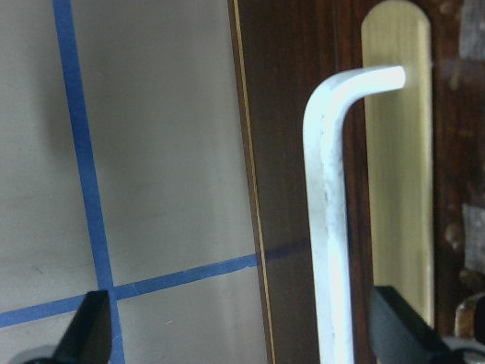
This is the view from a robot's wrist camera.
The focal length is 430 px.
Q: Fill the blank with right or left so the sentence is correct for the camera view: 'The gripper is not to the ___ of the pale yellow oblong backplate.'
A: Right
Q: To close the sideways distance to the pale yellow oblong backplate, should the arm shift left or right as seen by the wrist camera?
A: Right
